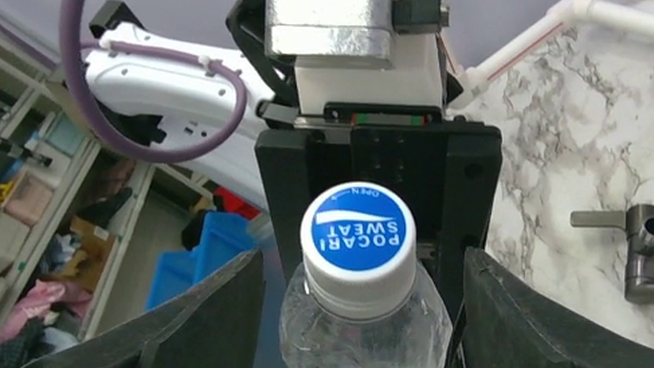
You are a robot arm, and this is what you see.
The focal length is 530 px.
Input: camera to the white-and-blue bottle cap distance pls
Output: Approximately 5.2 in
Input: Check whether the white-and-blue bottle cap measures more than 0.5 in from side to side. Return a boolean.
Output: True
